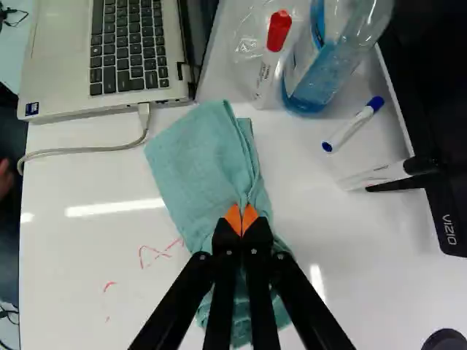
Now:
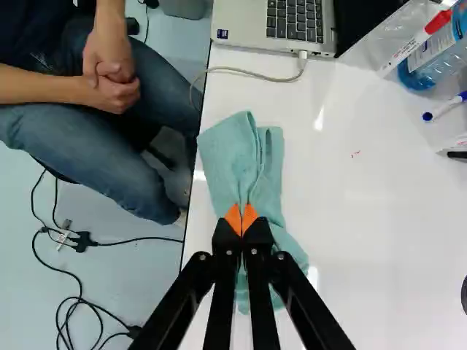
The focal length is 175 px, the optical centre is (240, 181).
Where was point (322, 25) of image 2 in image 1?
[165, 62]
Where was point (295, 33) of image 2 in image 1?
[129, 82]
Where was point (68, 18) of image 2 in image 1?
out of view
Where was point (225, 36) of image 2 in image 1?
[36, 111]
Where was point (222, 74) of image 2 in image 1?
[41, 159]
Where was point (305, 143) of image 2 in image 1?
[165, 227]
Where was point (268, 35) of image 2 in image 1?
[92, 94]
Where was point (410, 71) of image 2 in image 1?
[289, 95]
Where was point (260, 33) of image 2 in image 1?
[82, 93]
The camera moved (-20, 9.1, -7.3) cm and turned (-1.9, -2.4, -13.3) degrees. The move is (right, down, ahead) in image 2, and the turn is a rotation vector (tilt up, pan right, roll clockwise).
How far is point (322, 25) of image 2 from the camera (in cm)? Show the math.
In image 1: (165, 62)
Lens distortion: small
Corrected for the turn = (165, 62) rotated by (1.9, 2.4, 13.3) degrees = (202, 42)
Disparity in x = 202 − 322 = -120 px
Pixels from centre = 202 − 240 = -38 px
Depth = (focal length × move right − pixels from centre × move ahead) ÷ disparity = (175 × (-20) − (-38) × (-7.3)) ÷ (-120) = (-3500 − 277.4) ÷ (-120) = -3777.4 ÷ (-120) = 31.5 cm
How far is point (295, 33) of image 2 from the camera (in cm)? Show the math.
In image 1: (129, 82)
Lens distortion: small
Corrected for the turn = (129, 82) rotated by (1.9, 2.4, 13.3) degrees = (163, 54)
Disparity in x = 163 − 295 = -132 px
Pixels from centre = 163 − 240 = -77 px
Depth = (focal length × move right − pixels from centre × move ahead) ÷ disparity = (175 × (-20) − (-77) × (-7.3)) ÷ (-132) = (-3500 − 562.1) ÷ (-132) = -4062.1 ÷ (-132) = 30.8 cm
